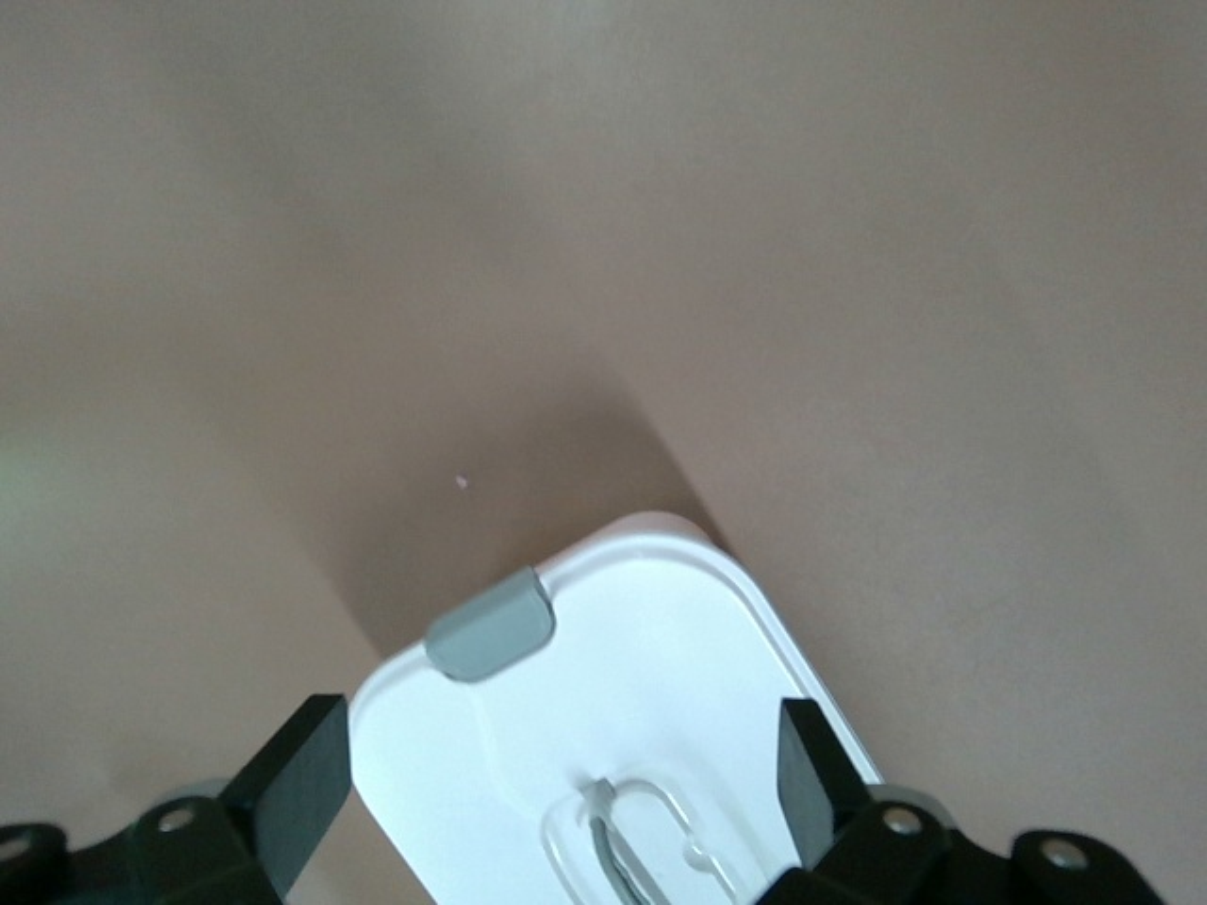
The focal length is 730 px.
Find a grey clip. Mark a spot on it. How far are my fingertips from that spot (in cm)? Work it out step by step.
Where the fingertips would meet: at (563, 736), depth ≈ 16.4 cm
Grey clip: at (493, 625), depth ≈ 34.5 cm
Ahead = object depth - fingertip depth = 34.5 - 16.4 = 18.1 cm
Right of the fingertips ≈ -4.4 cm
Down from the fingertips ≈ 1.5 cm
Straight-line distance = sqrt(ahead^2 + right^2 + down^2) = sqrt(18.1^2 + (-4.4)^2 + 1.5^2) = 18.7 cm
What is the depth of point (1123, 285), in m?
0.439
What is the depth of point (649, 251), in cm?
45.8
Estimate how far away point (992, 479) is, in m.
0.470
